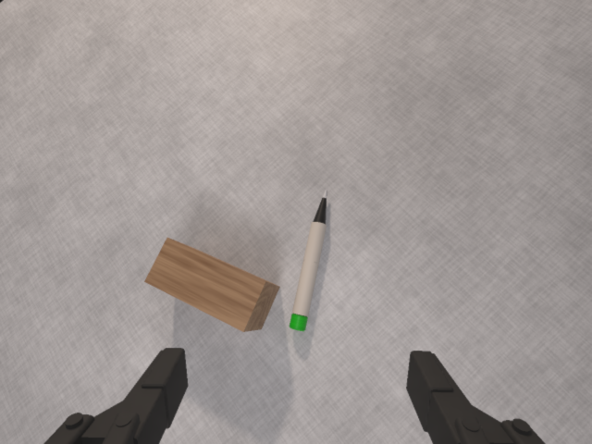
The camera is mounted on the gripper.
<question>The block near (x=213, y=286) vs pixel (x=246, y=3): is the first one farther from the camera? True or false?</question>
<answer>False</answer>
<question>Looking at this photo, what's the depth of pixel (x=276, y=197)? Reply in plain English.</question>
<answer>It's about 0.271 meters away.</answer>
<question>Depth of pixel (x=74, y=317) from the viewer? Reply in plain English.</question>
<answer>I'd say 0.275 meters.</answer>
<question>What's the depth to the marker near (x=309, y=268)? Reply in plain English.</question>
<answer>Looks like 0.238 meters.</answer>
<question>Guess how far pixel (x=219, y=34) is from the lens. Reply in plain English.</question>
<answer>Pixel (x=219, y=34) sits about 0.331 meters away.</answer>
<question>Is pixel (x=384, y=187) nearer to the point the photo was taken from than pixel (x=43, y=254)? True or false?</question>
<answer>True</answer>
